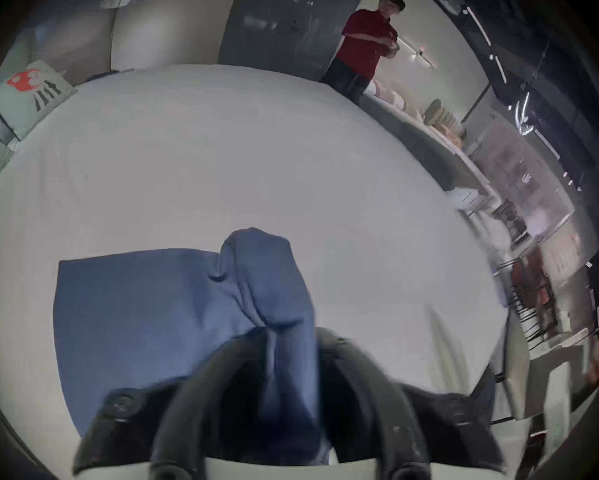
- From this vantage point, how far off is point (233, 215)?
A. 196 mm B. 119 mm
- A
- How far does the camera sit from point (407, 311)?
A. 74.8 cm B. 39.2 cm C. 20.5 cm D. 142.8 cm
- C
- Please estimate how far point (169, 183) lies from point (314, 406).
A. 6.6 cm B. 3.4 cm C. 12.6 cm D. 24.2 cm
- D
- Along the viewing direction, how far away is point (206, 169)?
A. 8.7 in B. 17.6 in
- A
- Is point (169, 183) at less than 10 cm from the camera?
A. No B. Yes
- A
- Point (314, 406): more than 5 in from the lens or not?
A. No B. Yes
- A
